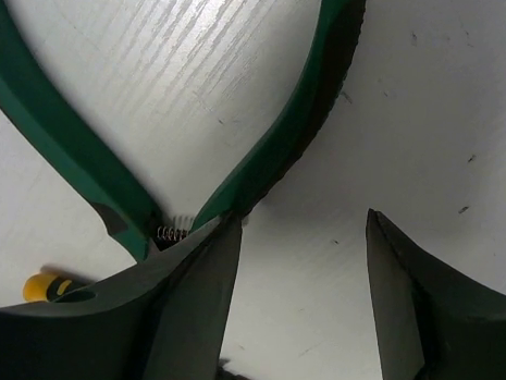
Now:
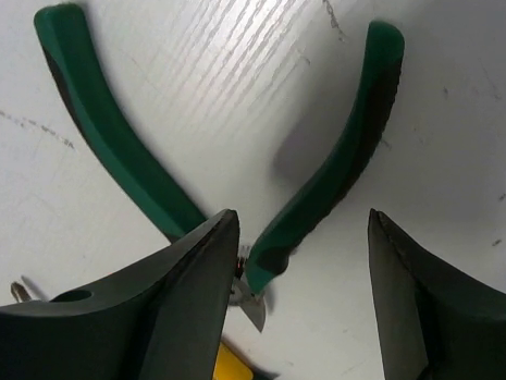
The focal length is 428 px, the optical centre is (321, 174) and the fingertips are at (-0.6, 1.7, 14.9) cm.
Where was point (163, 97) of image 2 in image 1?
[85, 39]
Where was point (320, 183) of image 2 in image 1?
[272, 141]
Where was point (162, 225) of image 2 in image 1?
[88, 194]
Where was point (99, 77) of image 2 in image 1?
[2, 11]
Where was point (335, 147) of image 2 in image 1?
[290, 99]
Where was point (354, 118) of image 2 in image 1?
[311, 62]
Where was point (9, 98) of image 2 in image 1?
out of view
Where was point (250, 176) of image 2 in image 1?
[193, 138]
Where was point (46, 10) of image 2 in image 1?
out of view
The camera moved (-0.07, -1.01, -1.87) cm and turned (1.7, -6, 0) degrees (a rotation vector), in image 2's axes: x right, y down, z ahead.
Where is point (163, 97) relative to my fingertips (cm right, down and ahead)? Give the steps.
Match in image 1: (85, 39)
Lens distortion: small
Without the rotation = (85, 39) rotated by (-1.7, 6, 0) degrees = (142, 59)
Disparity in y = 59 - 97 = -38 px
Pixels from centre = 59 - 174 = -115 px
Depth = (focal length * move down - pixels from centre * move ahead) / disparity = (428 * (-1.01) - (-115) * (-1.87)) / (-38) = (-432.28 - 215.05) / (-38) = -647.33 / (-38) = 17.0 cm
Right of the camera = (x - centre x) * depth / focal length = (163 - 321) * 17.0 / 428 = -6.3 cm
Down from the camera = (y - centre y) * depth / focal length = (97 - 174) * 17.0 / 428 = -3.1 cm
Offset = (right, down, depth) - fingertips = (-6.3, -3.1, 17.0) - (-0.6, 1.7, 14.9) = (-5.7, -4.8, 2.1) cm
Between the fingers? no
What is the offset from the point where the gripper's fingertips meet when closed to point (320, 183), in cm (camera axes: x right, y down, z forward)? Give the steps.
Match in image 1: (272, 141)
Lens distortion: small
Without the rotation = (272, 141) rotated by (-1.7, 6, 0) degrees = (317, 154)
Disparity in y = 154 - 183 = -29 px
Pixels from centre = 154 - 174 = -20 px
Depth = (focal length * move down - pixels from centre * move ahead) / disparity = (428 * (-1.01) - (-20) * (-1.87)) / (-29) = (-432.28 - 37.4) / (-29) = -469.68 / (-29) = 16.2 cm
Right of the camera = (x - centre x) * depth / focal length = (320 - 321) * 16.2 / 428 = 0.0 cm
Down from the camera = (y - centre y) * depth / focal length = (183 - 174) * 16.2 / 428 = 0.3 cm
Offset = (right, down, depth) - fingertips = (0.0, 0.3, 16.2) - (-0.6, 1.7, 14.9) = (0.6, -1.4, 1.3) cm
Between the fingers? no
